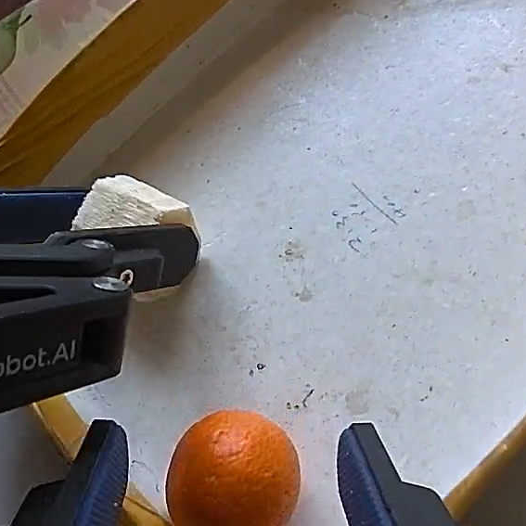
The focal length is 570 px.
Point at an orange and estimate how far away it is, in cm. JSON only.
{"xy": [235, 468], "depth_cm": 12.8}
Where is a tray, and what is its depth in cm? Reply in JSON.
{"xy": [441, 92], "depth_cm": 19.0}
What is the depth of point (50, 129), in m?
0.206
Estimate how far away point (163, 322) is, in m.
0.189
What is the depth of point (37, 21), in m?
0.246
